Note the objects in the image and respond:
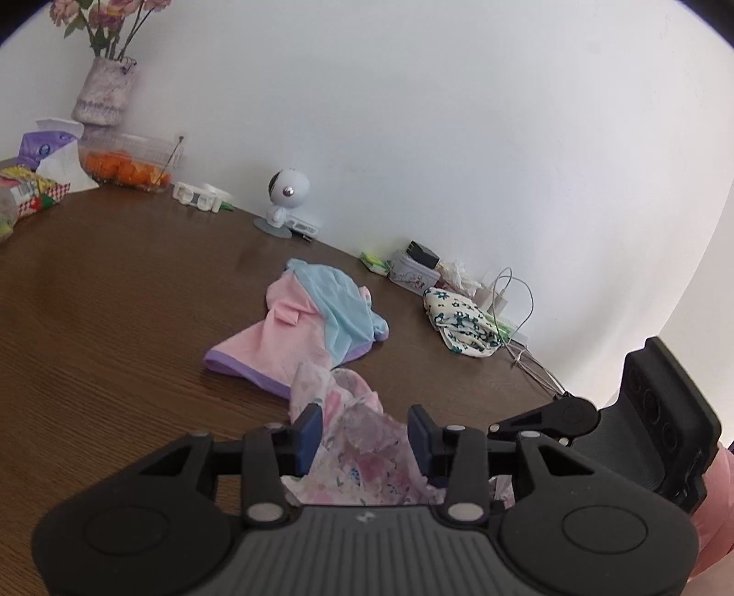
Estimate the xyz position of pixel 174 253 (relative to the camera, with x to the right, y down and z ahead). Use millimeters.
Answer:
(-254, -104, 392)

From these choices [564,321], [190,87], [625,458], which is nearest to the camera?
[625,458]

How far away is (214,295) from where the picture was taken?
1.193 ft

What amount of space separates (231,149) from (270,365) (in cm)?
57.5

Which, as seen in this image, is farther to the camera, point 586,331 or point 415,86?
point 586,331

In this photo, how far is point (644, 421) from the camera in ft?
0.500

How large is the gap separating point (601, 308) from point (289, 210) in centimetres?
101.6

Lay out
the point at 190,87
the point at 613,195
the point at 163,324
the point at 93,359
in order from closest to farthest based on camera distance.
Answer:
the point at 93,359
the point at 163,324
the point at 190,87
the point at 613,195

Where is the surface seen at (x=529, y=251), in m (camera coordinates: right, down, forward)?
(0.438, -0.216, 0.831)

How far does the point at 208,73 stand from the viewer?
1.706 ft

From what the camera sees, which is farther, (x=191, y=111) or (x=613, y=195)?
(x=613, y=195)

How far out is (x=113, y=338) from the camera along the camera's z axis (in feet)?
0.754

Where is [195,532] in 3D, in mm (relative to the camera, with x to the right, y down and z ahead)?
(-31, 36, 48)

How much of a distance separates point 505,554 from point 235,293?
40.1 cm

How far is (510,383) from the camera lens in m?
0.604

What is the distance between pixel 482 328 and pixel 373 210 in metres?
0.356

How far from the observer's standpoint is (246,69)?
1.750 feet

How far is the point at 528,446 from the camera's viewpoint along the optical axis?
0.281ft

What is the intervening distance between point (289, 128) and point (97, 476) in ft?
2.324

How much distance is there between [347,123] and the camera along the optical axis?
0.631 m

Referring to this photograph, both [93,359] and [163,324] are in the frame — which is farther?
[163,324]

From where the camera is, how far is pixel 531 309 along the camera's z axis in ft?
3.038

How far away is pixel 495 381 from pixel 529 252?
45.8 centimetres
